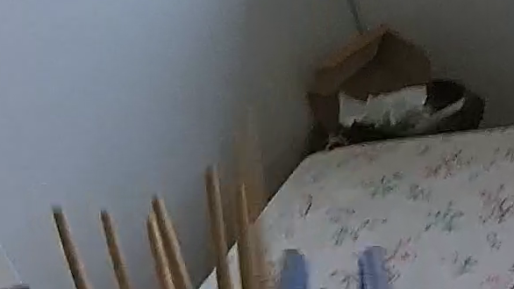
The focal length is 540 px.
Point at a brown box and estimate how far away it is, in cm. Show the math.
Pixel: (376, 62)
Edges: (310, 103), (417, 46)
Size in pixels = √((417 − 310)² + (103 − 46)²) = 121 px
Physical size ≈ 20.1 cm
Distance = focal length × physical size / size in pixels = 540 × 20.1 / 121 = 89.7 cm
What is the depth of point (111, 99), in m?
0.554
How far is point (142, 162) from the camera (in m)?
0.585
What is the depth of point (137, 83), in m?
0.588
